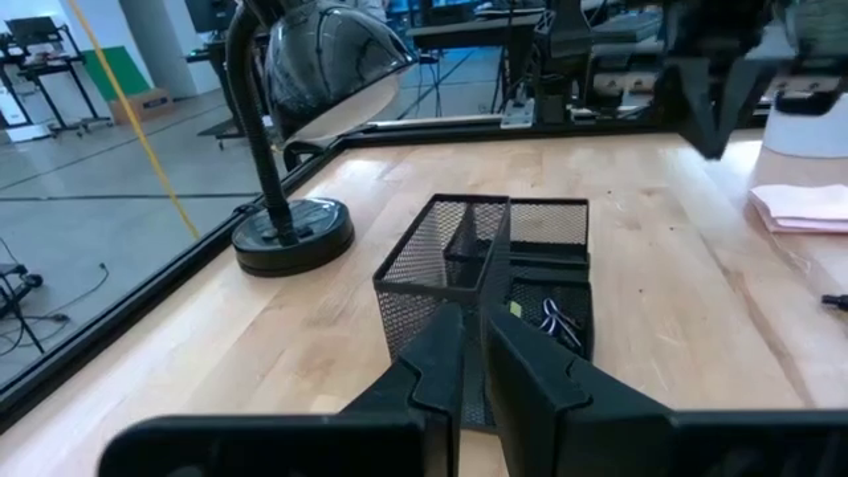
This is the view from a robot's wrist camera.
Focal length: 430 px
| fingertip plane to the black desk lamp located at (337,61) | 0.239 m |
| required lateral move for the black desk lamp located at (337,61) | left |
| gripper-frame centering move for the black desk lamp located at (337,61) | left by 0.076 m and up by 0.073 m |
